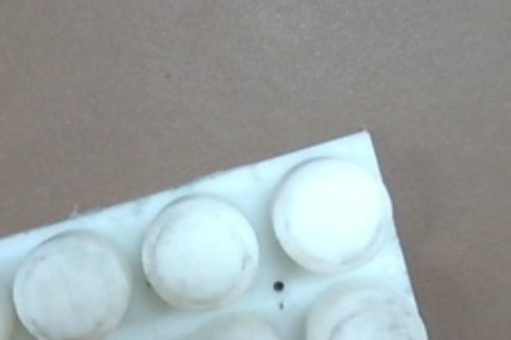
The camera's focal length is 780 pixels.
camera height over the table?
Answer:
19.5 centimeters
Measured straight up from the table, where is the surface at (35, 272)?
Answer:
2.2 centimeters
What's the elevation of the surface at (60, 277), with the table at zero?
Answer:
2.3 centimeters
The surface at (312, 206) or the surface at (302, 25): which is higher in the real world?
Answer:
The surface at (312, 206)
